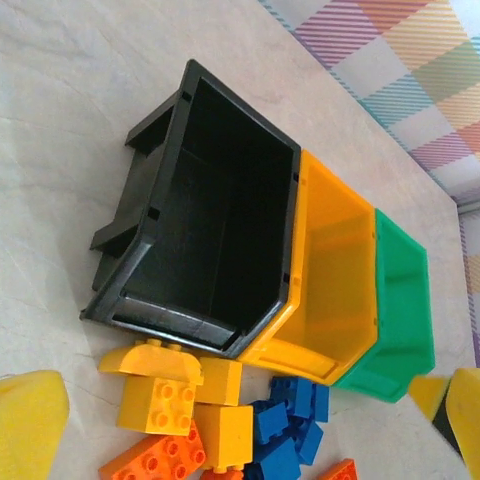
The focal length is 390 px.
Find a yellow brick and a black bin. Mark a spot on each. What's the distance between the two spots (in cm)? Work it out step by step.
Yellow brick: pixel (222, 374), depth ≈ 28.6 cm
Black bin: pixel (193, 272), depth ≈ 32.2 cm
Difference across the image ≈ 7.6 cm
Depth difference = 32.2 - 28.6 = 3.6 cm
Straight-line distance = √(difference across the image² + depth difference²) = √(7.6² + 3.6²) = 8.4 cm
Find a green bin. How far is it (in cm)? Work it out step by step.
Pixel: (402, 354)
Opposite edges: (378, 398), (416, 242)
Span in the image = √((416 - 378)² + (398 - 242)²) = 161 px
Actual span ≈ 18.1 cm
Depth = focal length × actual span / span in the image = 390 × 18.1 / 161 = 43.8 cm
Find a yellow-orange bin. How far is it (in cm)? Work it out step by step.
Pixel: (324, 329)
Opposite edges: (299, 375), (355, 193)
Span in the image = √((355 - 299)² + (375 - 193)²) = 190 px
Actual span ≈ 18.1 cm
Depth = focal length × actual span / span in the image = 390 × 18.1 / 190 = 37.2 cm
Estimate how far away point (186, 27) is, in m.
0.388
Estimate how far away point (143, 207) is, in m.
0.221
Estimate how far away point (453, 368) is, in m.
0.650
